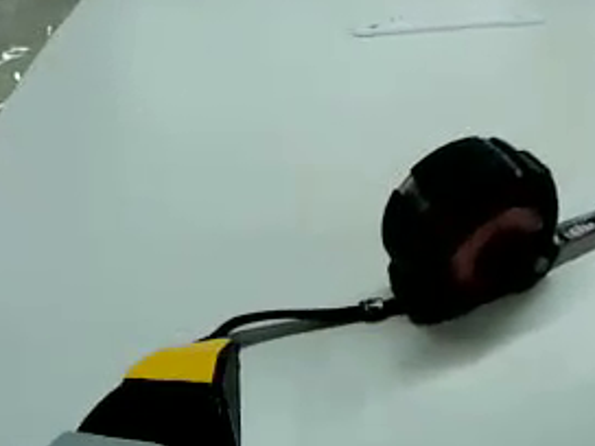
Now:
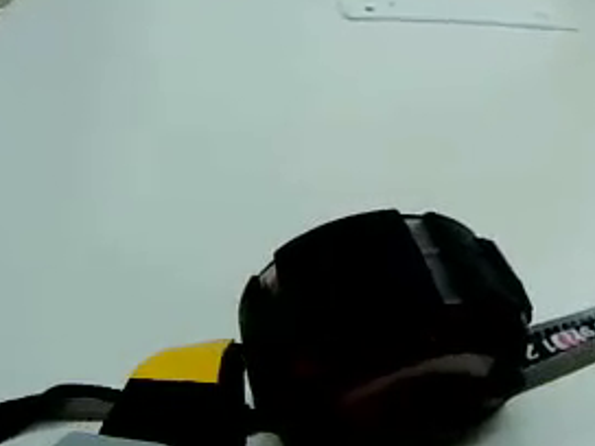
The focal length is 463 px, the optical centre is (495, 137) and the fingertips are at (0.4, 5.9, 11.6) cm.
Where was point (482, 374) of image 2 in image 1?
[534, 233]
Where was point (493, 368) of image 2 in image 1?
[543, 229]
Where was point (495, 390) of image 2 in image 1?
[544, 249]
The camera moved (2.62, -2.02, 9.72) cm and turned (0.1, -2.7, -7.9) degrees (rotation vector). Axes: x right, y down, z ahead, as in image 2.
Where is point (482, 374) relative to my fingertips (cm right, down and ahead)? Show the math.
Match in image 1: (534, 233)
Lens distortion: too large to triangulate
Depth ≈ 12.2 cm
Right of the camera ≈ -0.4 cm
Down from the camera ≈ 6.9 cm
From the fingertips = (right, down, depth) − fingertips = (-0.4, 6.9, 12.2) − (0.4, 5.9, 11.6) = (-0.8, 1.0, 0.6) cm
If I closed now, would that point be between the fingertips? maybe
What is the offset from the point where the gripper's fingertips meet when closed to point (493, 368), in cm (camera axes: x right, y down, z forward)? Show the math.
Match in image 1: (543, 229)
Lens distortion: too large to triangulate
Depth ≈ 12.2 cm
Right of the camera ≈ -0.1 cm
Down from the camera ≈ 6.7 cm
From the fingertips = (right, down, depth) − fingertips = (-0.1, 6.7, 12.2) − (0.4, 5.9, 11.6) = (-0.5, 0.8, 0.6) cm
If I closed now, would that point be between the fingertips? maybe
